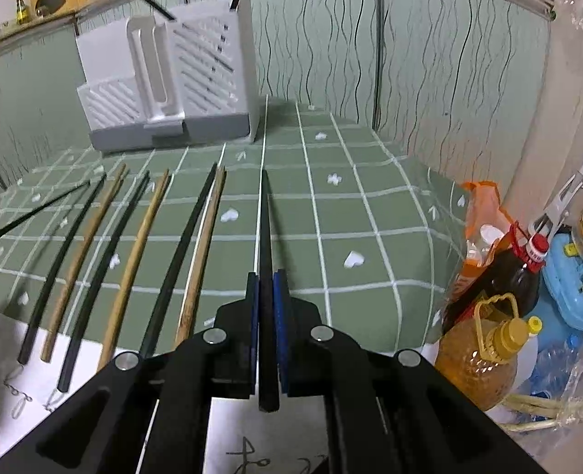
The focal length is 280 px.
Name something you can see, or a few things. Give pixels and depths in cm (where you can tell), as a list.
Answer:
- tablecloth (357, 219): 23.5 cm
- red cap (538, 244)
- utensil holder (174, 81): 26.8 cm

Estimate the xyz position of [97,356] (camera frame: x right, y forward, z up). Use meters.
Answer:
(-0.126, 0.144, -0.085)

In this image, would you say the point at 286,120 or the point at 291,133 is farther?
the point at 286,120

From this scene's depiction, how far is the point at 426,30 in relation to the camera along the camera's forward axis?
0.41 metres

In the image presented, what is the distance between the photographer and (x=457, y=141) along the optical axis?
0.57m

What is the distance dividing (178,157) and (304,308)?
0.28m

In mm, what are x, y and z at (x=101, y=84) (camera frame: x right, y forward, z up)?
(-236, 256, 190)

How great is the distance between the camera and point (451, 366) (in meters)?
0.34

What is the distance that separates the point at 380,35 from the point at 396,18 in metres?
0.05

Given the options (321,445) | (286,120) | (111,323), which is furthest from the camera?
(286,120)

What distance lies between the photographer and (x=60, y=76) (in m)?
0.54

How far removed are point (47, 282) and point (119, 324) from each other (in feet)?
0.33

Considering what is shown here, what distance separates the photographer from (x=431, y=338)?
0.19 metres

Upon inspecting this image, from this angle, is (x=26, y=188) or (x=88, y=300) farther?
(x=26, y=188)

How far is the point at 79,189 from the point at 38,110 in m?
0.61

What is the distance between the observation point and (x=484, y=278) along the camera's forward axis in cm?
44.6

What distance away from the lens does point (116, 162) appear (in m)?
0.31

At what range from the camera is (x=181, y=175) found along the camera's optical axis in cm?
28.3
